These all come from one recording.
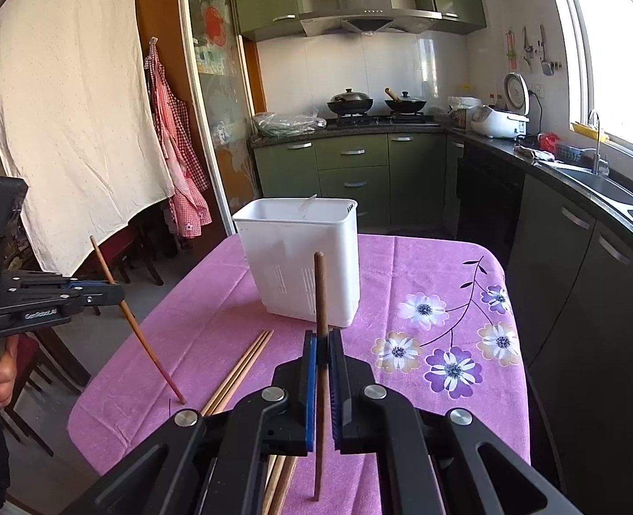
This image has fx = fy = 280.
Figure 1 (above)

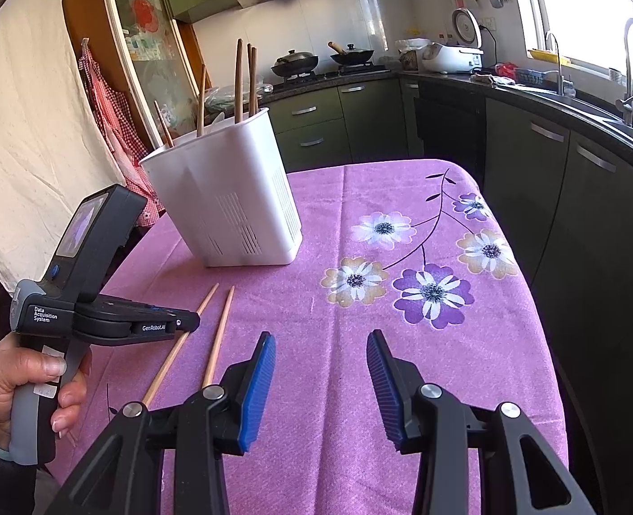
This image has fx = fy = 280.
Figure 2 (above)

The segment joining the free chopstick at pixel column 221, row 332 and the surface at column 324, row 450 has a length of 14.5 cm.
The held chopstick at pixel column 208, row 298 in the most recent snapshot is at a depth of 28.5 cm.
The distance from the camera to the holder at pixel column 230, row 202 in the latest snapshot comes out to 25.1 cm.
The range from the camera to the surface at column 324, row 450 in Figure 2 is 14.7 cm.
